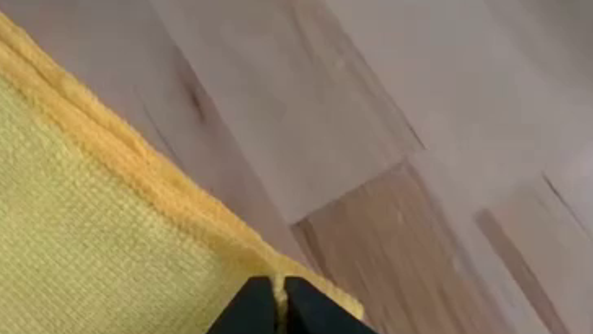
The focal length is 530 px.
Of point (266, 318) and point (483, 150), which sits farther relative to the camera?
point (483, 150)

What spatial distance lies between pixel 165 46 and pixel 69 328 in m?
0.080

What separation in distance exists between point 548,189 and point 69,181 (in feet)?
0.412

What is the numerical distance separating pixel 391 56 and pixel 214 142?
0.187 ft

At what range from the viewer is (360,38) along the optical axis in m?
0.158

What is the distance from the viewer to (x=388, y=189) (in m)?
0.144

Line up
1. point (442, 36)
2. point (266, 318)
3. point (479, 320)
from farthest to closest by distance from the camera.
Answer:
1. point (442, 36)
2. point (479, 320)
3. point (266, 318)

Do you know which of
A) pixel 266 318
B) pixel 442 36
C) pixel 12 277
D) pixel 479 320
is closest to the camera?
pixel 266 318

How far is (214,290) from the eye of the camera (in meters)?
0.121

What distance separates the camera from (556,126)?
0.519 ft

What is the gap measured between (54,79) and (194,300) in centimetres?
6.5

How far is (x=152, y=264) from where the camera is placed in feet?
0.395

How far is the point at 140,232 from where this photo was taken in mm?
122

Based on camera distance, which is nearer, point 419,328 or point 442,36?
point 419,328

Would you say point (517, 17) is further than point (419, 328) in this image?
Yes

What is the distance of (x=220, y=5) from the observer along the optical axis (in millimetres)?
154

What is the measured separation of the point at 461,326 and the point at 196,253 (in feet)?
0.226

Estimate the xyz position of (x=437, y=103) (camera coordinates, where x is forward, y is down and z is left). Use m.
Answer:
(0.155, -0.017, -0.038)

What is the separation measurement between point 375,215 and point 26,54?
0.098 metres

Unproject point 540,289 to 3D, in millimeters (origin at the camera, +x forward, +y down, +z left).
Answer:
(142, 32, -62)

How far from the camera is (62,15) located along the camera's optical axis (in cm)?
14.6

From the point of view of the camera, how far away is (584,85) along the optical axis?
0.164 metres

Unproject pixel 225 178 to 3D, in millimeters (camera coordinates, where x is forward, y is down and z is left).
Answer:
(138, 3, 19)
